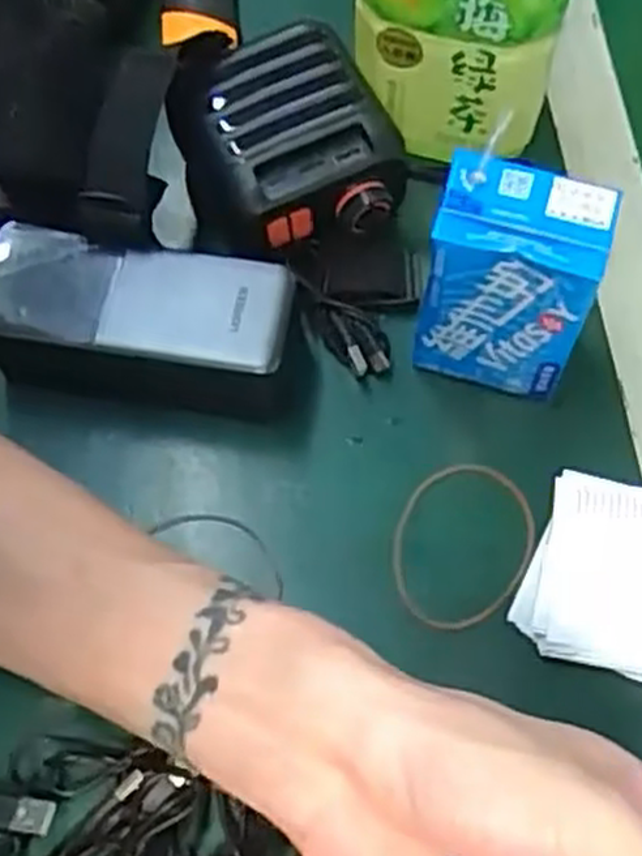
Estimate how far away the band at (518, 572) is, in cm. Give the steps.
Edges: (461, 463), (461, 631)
Physical size ≈ 7.3 cm
Size in the image = 631 − 463 = 168 px
Focal length ≈ 970 px
Depth = focal length × physical size ÷ size in the image = 970 × 7.3 ÷ 168 = 42.1 cm
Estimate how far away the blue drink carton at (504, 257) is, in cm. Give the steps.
Edges: (540, 168), (480, 385)
Physical size ≈ 9.3 cm
Size in the image = √((540 − 480)² + (385 − 168)²) = 225 px
Depth = focal length × physical size ÷ size in the image = 970 × 9.3 ÷ 225 = 40.1 cm
